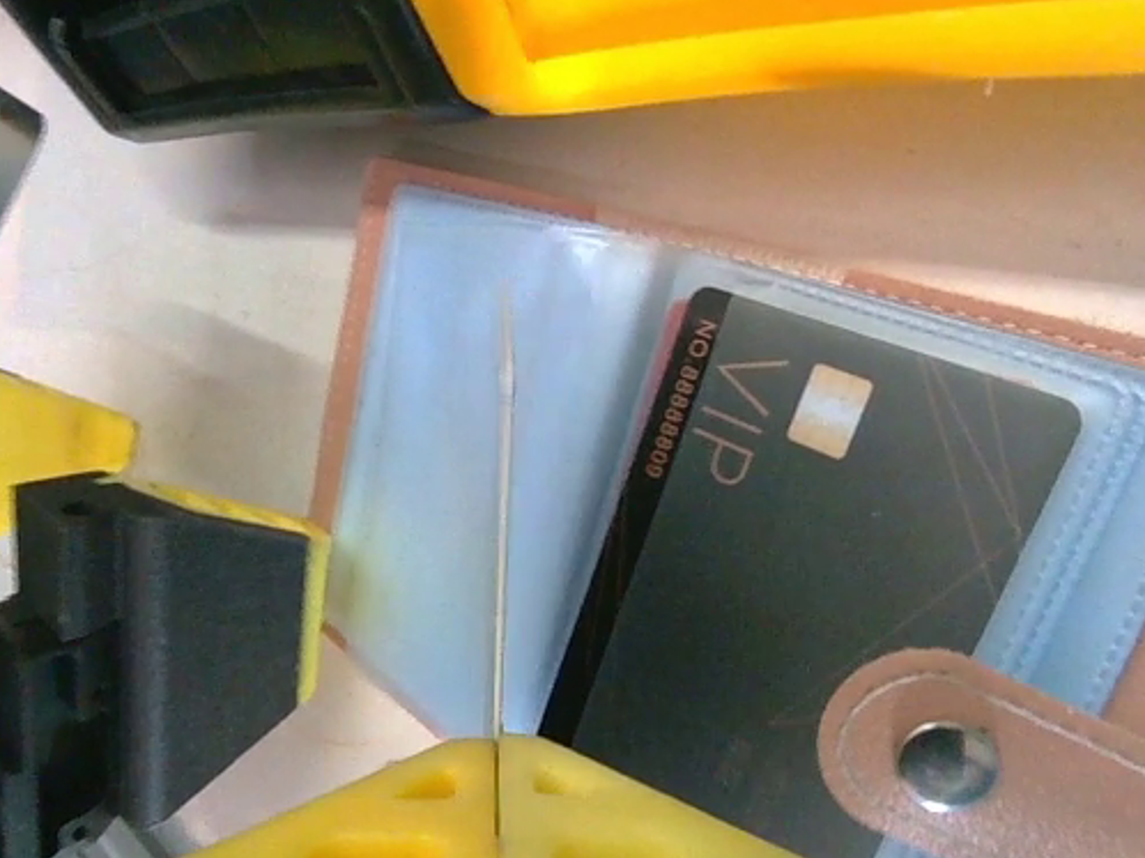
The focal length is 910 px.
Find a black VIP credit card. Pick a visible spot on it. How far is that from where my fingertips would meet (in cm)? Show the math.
Where the fingertips would meet: at (498, 785), depth ≈ 9.4 cm
Black VIP credit card: at (835, 495), depth ≈ 11.8 cm
Ahead = object depth − fingertip depth = 11.8 − 9.4 = 2.4 cm
Right of the fingertips ≈ 4.5 cm
Down from the fingertips ≈ -2.9 cm
Straight-line distance = √(ahead² + right² + down²) = √(2.4² + 4.5² + (-2.9)²) = 5.9 cm
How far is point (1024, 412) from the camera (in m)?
0.10
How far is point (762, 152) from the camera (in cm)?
13.5
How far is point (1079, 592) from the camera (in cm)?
10.1
